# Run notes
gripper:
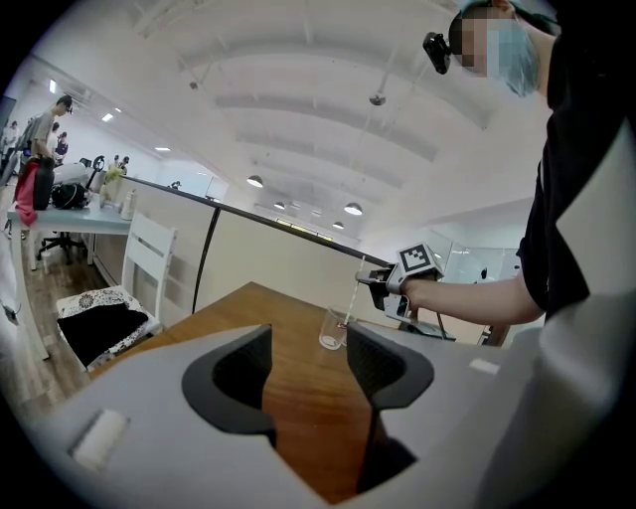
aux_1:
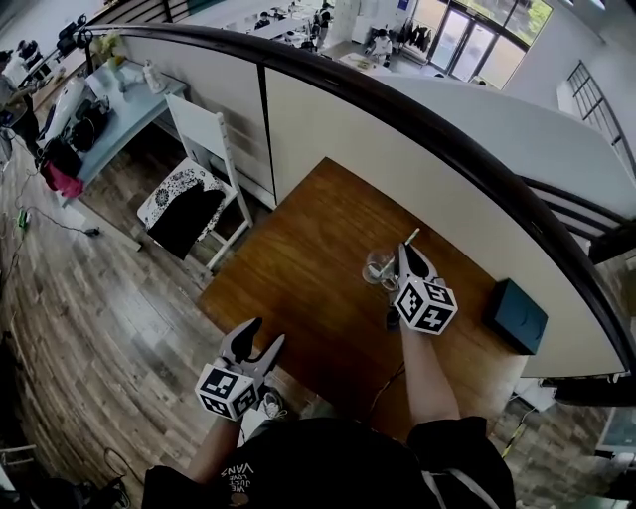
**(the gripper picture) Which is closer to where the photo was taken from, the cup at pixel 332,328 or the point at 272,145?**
cup at pixel 332,328

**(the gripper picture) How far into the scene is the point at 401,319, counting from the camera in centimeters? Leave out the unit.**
25.2

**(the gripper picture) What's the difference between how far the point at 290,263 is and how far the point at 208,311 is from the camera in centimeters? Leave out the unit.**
31.2

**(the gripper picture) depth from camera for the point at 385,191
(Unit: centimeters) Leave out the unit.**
439.3

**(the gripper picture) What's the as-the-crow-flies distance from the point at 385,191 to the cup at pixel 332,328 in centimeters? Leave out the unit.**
508.3

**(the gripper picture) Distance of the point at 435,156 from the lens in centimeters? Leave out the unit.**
245.6

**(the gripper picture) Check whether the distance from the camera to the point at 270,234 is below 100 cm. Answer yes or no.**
Yes

